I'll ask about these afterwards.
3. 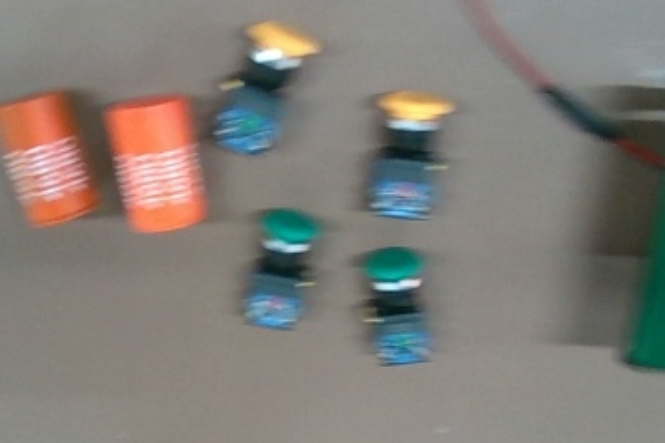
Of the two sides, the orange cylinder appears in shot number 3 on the left.
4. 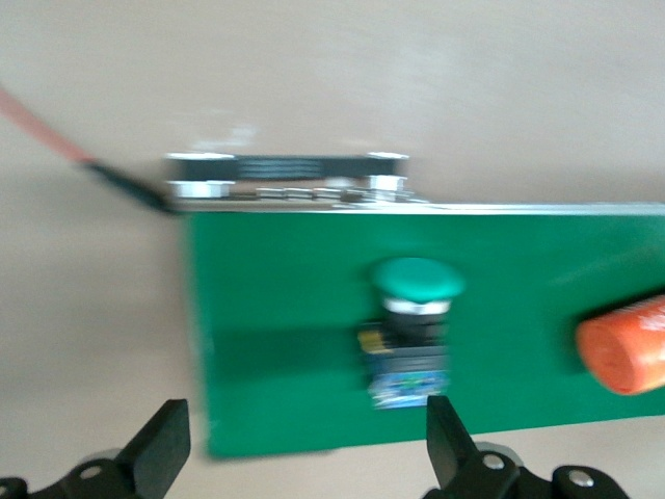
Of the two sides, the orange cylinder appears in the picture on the right.
